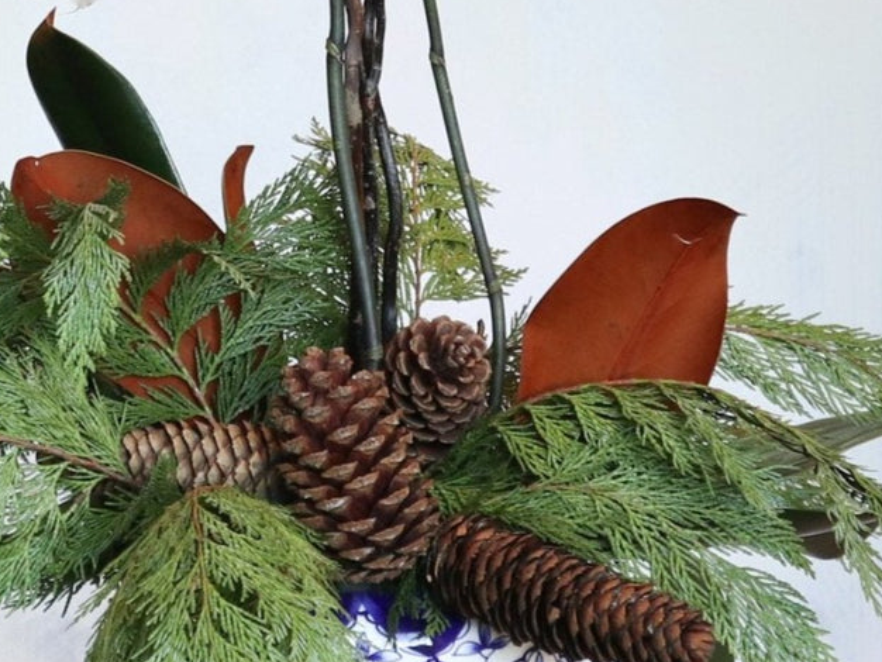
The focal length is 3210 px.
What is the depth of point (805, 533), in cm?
152.5
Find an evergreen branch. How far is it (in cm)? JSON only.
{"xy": [224, 654], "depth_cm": 137.7}
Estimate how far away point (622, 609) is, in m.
1.389
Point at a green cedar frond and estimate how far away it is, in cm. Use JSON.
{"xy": [713, 513], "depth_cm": 150.2}
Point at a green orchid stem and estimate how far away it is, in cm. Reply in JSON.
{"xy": [433, 31], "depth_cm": 157.0}
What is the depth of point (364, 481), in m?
1.467
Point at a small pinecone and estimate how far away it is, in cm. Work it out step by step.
Location: (564, 602)
Endpoints: (433, 550), (710, 657)
Apparent size = sqrt((710 - 433)^2 + (657 - 550)^2) = 297 px
Real size ≈ 13.1 cm
Distance = focal length * real size / apparent size = 3210 * 13.1 / 297 = 141.6 cm
